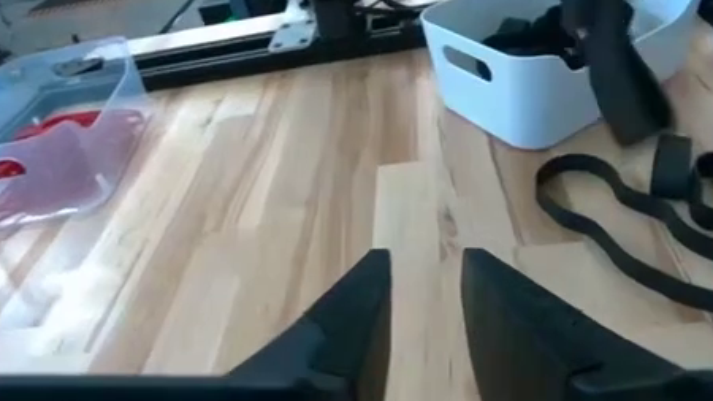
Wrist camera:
Input: Side of the white basket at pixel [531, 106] with respect to the end effector: left or right?
Output: right
Input: If the end effector travels 20 centimeters straight along where it's pointed, does it stop short of the white basket?
Output: yes
